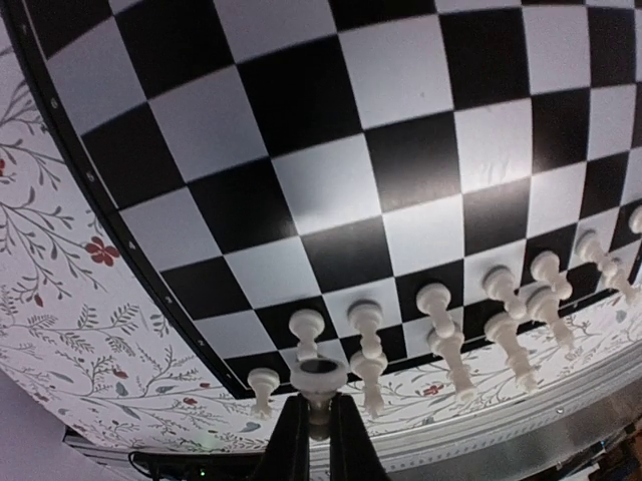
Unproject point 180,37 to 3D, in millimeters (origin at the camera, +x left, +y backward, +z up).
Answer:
(42, -86, 60)

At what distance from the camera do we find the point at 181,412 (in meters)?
0.238

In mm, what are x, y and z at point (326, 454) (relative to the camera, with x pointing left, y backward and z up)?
(-8, -297, -220)

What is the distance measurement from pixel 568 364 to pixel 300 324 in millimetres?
267

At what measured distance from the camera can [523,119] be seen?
0.340 ft

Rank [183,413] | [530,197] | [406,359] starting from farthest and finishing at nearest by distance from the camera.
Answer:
[183,413] > [406,359] > [530,197]

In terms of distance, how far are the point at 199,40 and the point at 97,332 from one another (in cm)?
18.5

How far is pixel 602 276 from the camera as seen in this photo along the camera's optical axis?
0.153m

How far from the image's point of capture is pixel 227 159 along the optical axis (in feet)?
0.358

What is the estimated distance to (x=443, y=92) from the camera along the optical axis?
0.099 metres

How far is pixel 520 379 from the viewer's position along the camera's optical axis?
0.435ft

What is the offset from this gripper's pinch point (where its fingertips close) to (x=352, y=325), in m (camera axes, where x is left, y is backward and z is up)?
(-0.015, -0.056, 0.012)

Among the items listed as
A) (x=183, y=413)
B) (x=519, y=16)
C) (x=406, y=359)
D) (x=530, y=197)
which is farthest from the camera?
(x=183, y=413)

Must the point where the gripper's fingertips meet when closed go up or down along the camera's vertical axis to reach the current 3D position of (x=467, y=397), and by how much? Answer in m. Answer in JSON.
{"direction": "down", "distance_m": 0.022}

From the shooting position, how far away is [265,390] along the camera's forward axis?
0.169 m

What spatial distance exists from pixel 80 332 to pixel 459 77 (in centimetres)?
24.7

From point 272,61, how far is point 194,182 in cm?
4.9

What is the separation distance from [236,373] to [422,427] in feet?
0.651

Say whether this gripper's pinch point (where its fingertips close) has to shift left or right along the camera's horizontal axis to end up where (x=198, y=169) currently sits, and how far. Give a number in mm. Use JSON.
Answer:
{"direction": "left", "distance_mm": 41}

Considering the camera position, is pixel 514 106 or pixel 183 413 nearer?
pixel 514 106

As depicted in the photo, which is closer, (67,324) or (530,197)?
(530,197)

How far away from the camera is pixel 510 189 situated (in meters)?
0.119

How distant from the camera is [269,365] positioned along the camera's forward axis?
0.567 feet

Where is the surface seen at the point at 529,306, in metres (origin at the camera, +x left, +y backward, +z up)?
(-0.113, -0.157, -0.038)

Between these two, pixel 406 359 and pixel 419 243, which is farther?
pixel 406 359

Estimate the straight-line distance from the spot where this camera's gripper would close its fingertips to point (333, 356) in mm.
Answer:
77

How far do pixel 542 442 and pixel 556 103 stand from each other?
51.2cm
